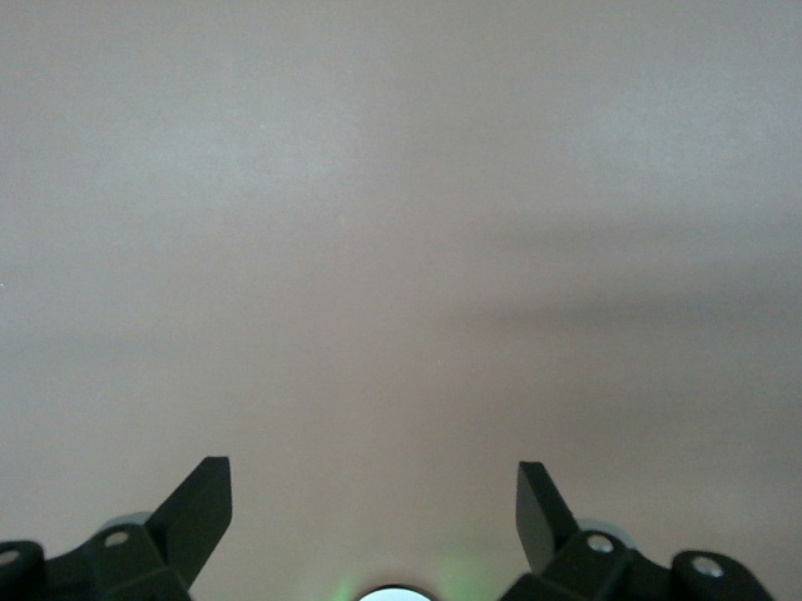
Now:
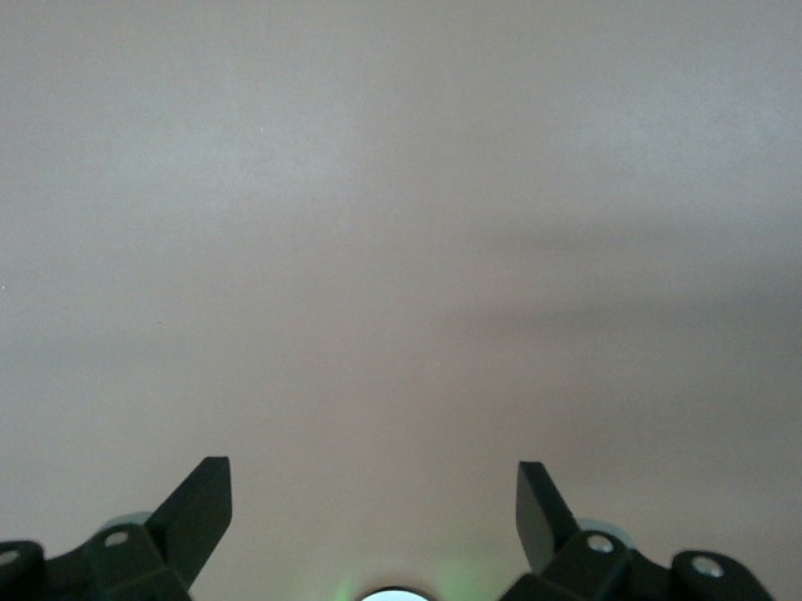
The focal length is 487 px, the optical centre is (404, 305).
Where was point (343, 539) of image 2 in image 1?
[344, 538]
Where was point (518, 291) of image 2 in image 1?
[519, 289]
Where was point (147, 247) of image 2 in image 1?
[146, 244]
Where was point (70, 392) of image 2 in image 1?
[69, 390]
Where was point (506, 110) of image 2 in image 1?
[508, 107]
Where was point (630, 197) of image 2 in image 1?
[633, 195]
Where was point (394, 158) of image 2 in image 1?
[395, 155]
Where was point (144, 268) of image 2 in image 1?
[143, 266]
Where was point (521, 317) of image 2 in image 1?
[523, 315]
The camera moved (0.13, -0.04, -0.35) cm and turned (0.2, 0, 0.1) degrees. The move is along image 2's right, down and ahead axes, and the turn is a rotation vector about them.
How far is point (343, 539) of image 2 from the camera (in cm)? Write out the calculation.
In image 1: (344, 538)
Lens distortion: small
Without the rotation = (344, 538) rotated by (-0.2, 0, -0.1) degrees = (344, 540)
Parallax in x = 344 - 343 = 1 px, too small to triangulate
Estimated depth ~ 66.6 cm
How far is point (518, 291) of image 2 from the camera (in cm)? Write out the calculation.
In image 1: (519, 289)
Lens distortion: small
Without the rotation = (519, 289) rotated by (-0.2, 0, -0.1) degrees = (519, 291)
Parallax in x = 519 - 518 = 1 px, too small to triangulate
Estimated depth ~ 58.8 cm
